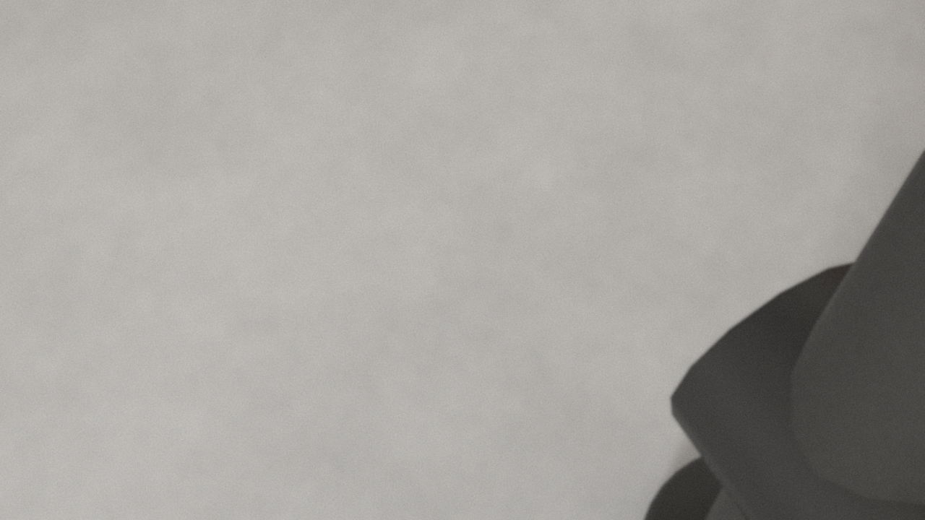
Along the camera's viewing axis, the spot at <189, 37> is 67.6 centimeters out.
Straight-line distance, the spot at <710, 486> to the spot at <714, 429>: 14.1 centimeters.
From where the picture was taken, the spot at <710, 486> is about 47.8 centimeters away.
Looking through the camera, the spot at <241, 28> is about 68.0 centimeters away.
Measured point to point, the spot at <189, 37> and the spot at <889, 236> are 51.5 centimeters apart.
From the viewpoint of this photo, the spot at <889, 236> is 26.1 centimeters away.
